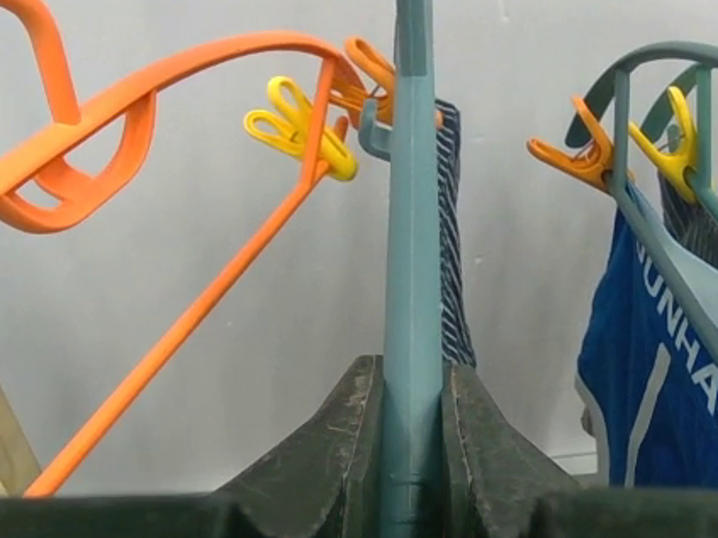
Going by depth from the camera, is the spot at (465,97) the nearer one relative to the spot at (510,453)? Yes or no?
no
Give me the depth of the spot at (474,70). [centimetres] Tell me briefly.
47.5 centimeters, roughly.
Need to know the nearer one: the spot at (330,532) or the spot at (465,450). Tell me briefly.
The spot at (330,532), I think.
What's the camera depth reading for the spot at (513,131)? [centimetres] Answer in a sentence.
The depth is 50.3 centimeters.
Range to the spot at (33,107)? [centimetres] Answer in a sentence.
I'd estimate 47.2 centimeters.
